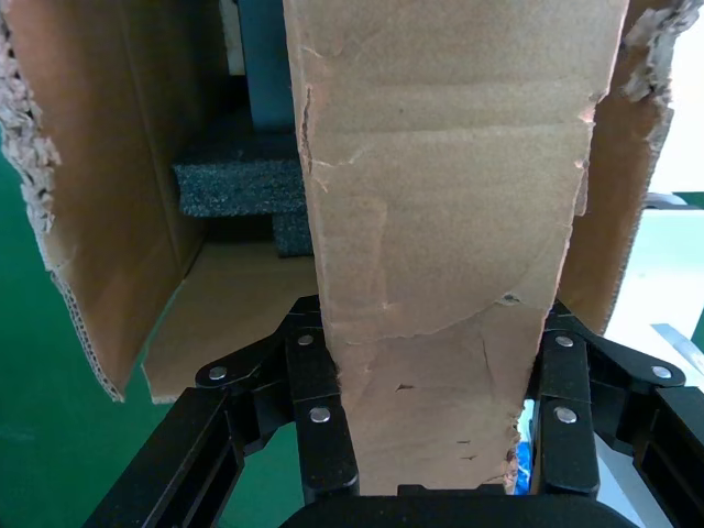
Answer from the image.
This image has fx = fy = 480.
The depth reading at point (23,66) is 20.4 cm.
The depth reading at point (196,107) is 43.2 cm.
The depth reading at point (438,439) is 13.3 cm.
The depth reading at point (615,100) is 23.3 cm.
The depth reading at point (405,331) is 11.6 cm.
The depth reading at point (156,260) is 34.6 cm.
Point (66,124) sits 23.8 cm from the camera.
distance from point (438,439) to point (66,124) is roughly 22.3 cm
